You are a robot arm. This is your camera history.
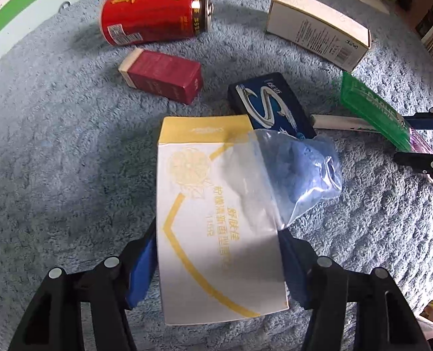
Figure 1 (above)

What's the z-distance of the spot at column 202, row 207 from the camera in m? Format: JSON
{"result_m": 0.100}
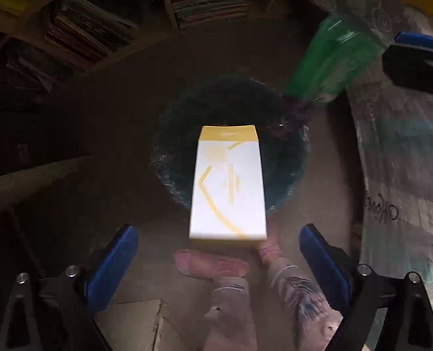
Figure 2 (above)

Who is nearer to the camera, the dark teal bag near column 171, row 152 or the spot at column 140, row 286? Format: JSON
{"result": "dark teal bag near column 171, row 152"}
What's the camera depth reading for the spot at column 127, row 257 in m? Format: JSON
{"result_m": 0.096}
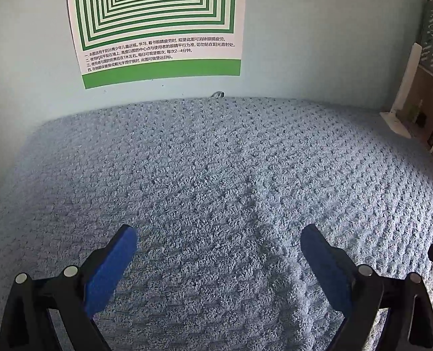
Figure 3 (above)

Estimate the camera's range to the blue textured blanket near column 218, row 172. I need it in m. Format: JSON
{"result_m": 0.377}
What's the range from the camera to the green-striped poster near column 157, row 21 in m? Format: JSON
{"result_m": 0.413}
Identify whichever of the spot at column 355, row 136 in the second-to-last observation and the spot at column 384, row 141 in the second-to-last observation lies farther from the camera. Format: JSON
{"result": "spot at column 355, row 136 in the second-to-last observation"}
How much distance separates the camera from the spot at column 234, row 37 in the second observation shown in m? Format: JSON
{"result_m": 0.527}
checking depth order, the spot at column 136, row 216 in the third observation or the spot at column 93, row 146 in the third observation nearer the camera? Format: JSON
{"result": "spot at column 136, row 216 in the third observation"}
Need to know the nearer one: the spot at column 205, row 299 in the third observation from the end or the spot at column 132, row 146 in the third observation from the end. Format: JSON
{"result": "spot at column 205, row 299 in the third observation from the end"}
